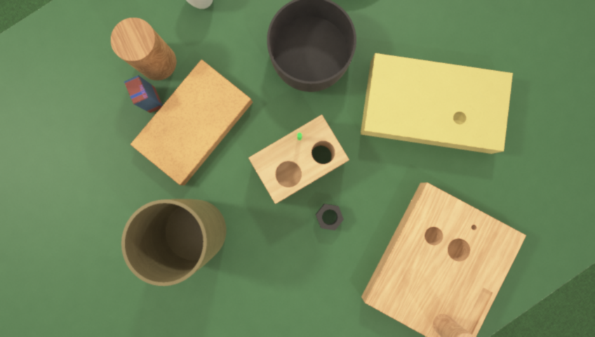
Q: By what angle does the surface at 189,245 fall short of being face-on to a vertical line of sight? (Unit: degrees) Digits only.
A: 0
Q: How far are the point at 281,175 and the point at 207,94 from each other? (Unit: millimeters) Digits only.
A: 147
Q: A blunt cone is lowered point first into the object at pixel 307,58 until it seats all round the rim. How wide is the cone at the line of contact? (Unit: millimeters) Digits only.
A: 107
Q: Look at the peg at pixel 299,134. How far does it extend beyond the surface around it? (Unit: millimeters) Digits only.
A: 26
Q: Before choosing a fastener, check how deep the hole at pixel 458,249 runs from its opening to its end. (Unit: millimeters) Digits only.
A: 22
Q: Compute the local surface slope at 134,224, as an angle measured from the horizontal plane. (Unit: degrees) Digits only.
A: 89
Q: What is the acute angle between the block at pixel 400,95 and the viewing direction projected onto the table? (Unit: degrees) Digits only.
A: 78
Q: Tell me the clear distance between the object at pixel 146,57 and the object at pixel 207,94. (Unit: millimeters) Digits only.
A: 28
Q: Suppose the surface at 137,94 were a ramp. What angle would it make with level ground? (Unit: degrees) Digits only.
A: 0
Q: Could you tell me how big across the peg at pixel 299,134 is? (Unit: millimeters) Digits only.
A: 6
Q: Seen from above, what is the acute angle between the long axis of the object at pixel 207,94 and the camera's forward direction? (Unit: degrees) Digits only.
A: 42
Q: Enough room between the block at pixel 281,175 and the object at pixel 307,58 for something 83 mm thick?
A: No
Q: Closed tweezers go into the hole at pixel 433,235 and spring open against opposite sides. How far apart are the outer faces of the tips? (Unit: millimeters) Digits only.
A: 24
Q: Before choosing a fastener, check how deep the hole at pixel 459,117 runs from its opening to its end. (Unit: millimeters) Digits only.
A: 9
